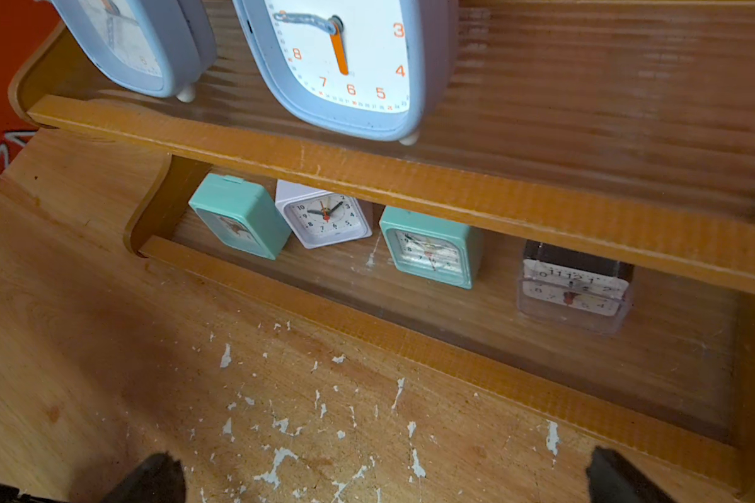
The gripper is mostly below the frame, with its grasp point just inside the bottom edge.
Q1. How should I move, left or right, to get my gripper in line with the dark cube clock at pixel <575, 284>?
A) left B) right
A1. B

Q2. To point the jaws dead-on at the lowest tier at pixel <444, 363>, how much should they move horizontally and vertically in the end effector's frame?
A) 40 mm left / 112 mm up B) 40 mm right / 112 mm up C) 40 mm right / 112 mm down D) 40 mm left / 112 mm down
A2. C

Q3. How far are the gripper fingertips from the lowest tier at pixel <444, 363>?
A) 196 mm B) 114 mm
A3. A

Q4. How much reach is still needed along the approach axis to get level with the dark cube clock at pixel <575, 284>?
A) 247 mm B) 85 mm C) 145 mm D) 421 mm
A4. C

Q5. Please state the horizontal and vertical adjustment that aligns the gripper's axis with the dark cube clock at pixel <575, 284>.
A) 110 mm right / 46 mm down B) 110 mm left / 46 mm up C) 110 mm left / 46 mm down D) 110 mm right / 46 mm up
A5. A

